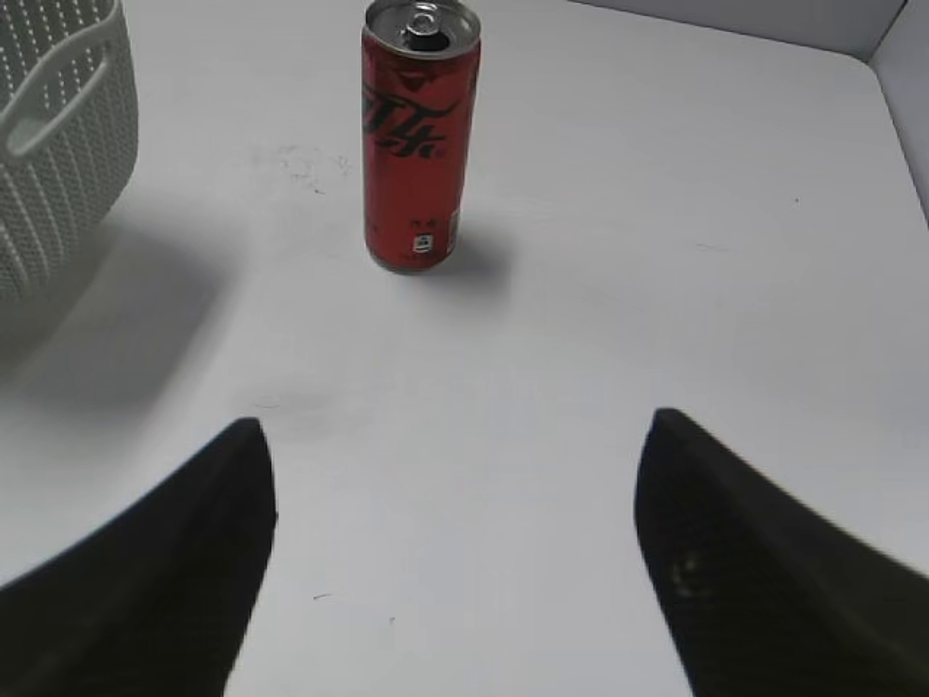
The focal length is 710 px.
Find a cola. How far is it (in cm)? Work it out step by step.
Position in the image: (418, 138)
Edges: (362, 137), (469, 137)
Apparent size = 469 - 362 = 107 px
Real size ~ 5.3 cm
Depth = focal length * real size / apparent size = 710 * 5.3 / 107 = 35.2 cm
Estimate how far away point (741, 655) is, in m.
0.087
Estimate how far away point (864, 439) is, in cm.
37.6
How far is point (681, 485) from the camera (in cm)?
10.3
